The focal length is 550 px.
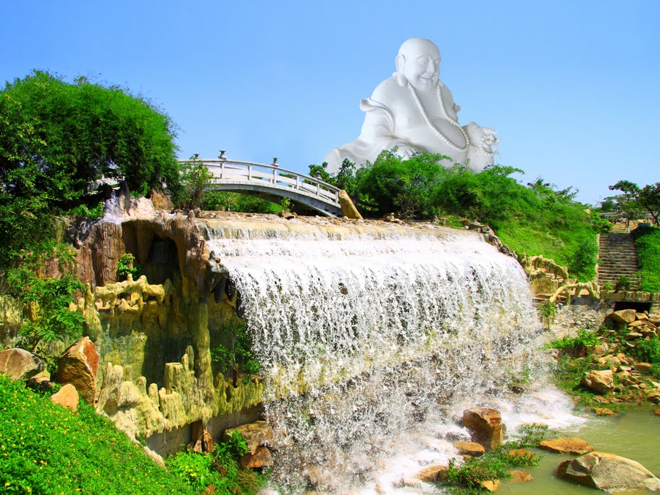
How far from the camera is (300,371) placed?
9190mm

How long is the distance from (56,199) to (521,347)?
1199cm

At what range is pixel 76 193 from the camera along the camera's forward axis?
9249mm

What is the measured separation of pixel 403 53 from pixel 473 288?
24.8m

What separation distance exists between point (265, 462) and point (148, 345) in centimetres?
259

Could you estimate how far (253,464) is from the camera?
331 inches

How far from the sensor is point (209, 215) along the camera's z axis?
11410 mm

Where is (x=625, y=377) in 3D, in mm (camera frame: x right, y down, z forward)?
(7456, 3290, 13866)

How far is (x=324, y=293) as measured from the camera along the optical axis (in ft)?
32.2

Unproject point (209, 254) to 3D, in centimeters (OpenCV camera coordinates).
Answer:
(-187, 10, 846)

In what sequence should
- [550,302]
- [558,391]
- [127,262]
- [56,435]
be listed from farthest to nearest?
1. [550,302]
2. [558,391]
3. [127,262]
4. [56,435]

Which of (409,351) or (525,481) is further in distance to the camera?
(409,351)

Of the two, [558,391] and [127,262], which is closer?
[127,262]

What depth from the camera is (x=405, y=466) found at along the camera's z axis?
9140 millimetres

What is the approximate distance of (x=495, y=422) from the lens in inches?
405

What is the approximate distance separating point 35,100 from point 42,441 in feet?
21.4

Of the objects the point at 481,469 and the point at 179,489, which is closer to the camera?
the point at 179,489

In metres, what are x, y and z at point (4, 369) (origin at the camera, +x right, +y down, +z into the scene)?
(-3.81, 1.42, 6.35)

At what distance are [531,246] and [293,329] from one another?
48.8 ft

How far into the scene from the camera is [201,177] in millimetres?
14041

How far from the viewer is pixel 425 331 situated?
1186 centimetres

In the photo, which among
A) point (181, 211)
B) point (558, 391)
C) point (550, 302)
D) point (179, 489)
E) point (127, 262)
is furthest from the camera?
point (550, 302)

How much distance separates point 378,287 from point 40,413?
663cm
